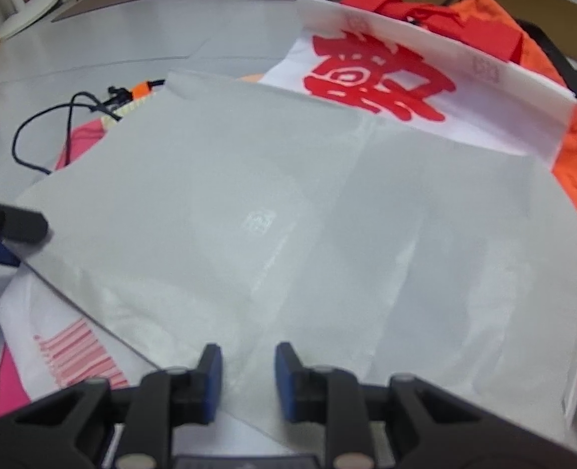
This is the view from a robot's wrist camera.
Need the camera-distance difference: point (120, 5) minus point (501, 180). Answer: 18.8 in
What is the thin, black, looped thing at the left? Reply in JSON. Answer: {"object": "cord"}
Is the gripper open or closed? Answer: The gripper is open, with a gap between its fingers.
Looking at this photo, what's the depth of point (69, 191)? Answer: 8.0 in
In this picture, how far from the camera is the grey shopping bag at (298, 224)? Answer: 6.9 in
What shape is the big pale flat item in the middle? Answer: Roughly rectangular
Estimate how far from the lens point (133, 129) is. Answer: 9.2 in
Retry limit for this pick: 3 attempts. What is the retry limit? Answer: 3 attempts
